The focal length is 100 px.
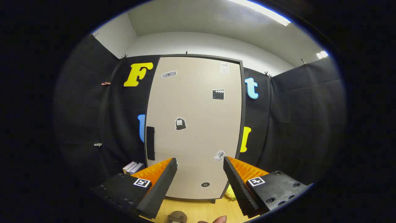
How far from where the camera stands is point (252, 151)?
0.993 meters

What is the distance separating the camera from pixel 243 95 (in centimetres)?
37.1

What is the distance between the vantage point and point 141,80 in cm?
80.2

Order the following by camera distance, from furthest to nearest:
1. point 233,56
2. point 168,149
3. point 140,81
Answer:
point 233,56 → point 140,81 → point 168,149

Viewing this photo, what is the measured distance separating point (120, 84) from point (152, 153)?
927 mm

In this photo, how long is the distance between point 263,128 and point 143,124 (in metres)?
1.235

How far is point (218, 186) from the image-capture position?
1.184ft

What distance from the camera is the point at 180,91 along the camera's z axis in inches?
14.32

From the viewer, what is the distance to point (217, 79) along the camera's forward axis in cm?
37.0

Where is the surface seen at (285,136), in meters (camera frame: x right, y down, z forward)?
(0.870, 0.242, 0.751)

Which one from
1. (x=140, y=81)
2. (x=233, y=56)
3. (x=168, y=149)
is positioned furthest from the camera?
(x=233, y=56)

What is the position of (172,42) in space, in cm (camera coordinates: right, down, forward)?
(-36.0, -107.9, 94.2)

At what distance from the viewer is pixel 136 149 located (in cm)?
75.1

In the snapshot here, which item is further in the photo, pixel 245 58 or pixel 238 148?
pixel 245 58

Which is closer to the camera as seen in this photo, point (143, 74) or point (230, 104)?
point (230, 104)

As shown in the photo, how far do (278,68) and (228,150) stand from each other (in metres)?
1.863

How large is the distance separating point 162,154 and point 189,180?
0.583ft

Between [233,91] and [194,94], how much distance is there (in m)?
0.150

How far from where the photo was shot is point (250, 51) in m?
1.137

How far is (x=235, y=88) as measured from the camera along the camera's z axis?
0.371m

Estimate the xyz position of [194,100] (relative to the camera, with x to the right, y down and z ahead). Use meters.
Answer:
(-0.024, -0.063, 0.365)

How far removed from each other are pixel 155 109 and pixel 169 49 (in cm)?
107.4

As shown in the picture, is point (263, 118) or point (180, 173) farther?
point (263, 118)
